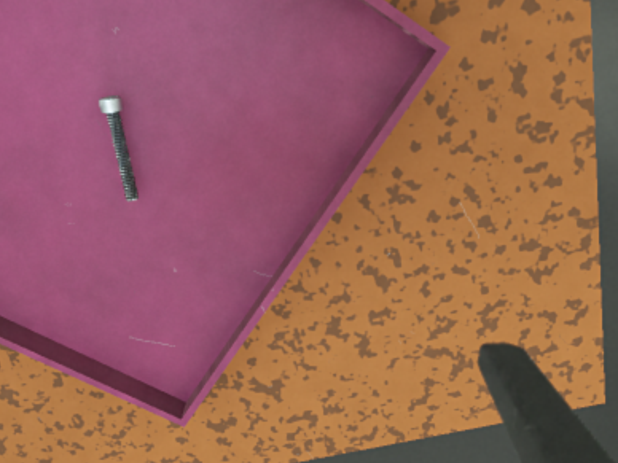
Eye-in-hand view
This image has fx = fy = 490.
The TCP must translate sideways to align with the bolt at pixel [120, 143], by 5.4 cm to the left.
The separation between the fingertips and pixel [606, 400] measures 22.7 cm.
Along the gripper's pointing direction, the bolt at pixel [120, 143] lies ahead of the fingertips by 10.8 cm.
To land the fingertips on the tray at pixel [203, 120], translate the gripper 2.4 cm to the left, 1.2 cm up and 11.4 cm forward.
